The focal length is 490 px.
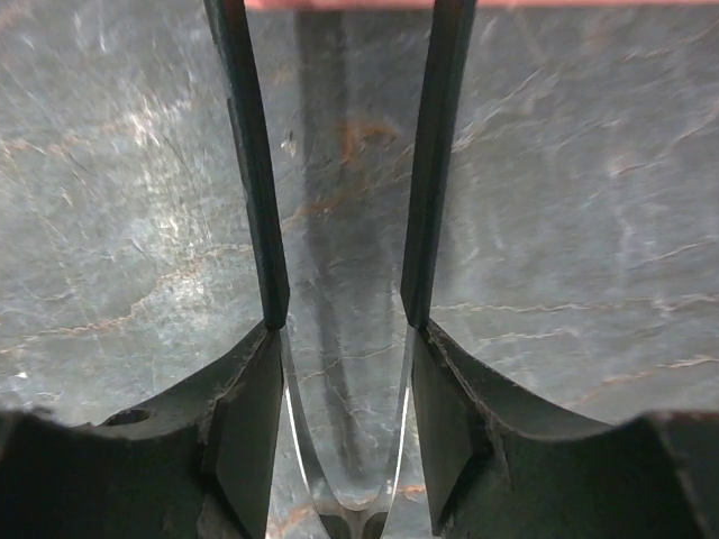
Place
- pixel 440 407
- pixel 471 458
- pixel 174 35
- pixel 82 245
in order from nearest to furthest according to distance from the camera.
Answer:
pixel 471 458 → pixel 440 407 → pixel 174 35 → pixel 82 245

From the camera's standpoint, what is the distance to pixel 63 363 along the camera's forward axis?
0.18 m

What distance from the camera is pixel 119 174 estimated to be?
0.15 meters

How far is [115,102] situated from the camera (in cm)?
14.0

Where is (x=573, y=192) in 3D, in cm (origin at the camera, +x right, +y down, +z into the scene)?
(6.8, -2.4, 15.5)

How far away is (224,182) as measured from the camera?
15.1 centimetres

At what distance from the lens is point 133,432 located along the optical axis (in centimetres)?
6.0

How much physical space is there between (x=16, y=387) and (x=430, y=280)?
0.16 m

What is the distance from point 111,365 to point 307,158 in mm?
107

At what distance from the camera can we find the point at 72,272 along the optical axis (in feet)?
0.53

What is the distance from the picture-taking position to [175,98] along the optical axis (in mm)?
140

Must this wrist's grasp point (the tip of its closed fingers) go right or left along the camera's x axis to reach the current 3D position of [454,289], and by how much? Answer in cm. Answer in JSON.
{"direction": "right", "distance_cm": 3.6}

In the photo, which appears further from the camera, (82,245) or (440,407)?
(82,245)

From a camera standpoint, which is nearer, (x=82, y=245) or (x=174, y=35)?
(x=174, y=35)

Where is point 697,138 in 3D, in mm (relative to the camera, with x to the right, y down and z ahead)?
(103, -40, 149)

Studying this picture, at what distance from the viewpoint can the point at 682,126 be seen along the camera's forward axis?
147 mm

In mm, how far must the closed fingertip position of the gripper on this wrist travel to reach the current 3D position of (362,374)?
39

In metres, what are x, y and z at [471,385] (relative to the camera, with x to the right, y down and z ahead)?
(0.021, 0.022, 0.091)

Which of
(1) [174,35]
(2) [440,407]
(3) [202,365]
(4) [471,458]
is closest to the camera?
(4) [471,458]

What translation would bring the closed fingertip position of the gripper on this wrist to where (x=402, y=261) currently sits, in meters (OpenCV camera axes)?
(0.018, -0.020, 0.014)

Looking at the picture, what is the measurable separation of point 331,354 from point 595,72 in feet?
0.41

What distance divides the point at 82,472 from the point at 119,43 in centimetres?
12.9

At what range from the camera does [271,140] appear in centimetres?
14.6

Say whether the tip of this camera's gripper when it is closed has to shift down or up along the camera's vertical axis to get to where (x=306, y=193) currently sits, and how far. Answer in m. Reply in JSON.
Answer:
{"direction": "up", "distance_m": 0.041}

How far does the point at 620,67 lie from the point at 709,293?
0.289ft

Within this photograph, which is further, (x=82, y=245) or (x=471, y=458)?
(x=82, y=245)

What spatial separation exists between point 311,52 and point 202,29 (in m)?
0.03
